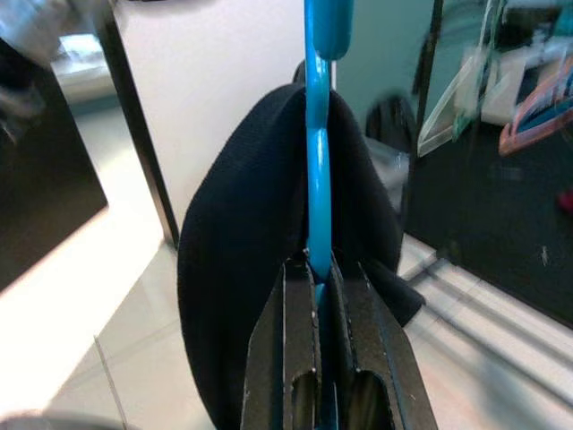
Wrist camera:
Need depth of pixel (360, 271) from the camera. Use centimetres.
8.7 centimetres
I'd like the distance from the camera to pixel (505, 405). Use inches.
33.9 inches
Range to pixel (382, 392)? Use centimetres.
6.2 centimetres
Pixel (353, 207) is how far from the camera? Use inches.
4.8 inches
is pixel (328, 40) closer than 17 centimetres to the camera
yep
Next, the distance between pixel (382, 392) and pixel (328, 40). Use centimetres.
7.7 centimetres
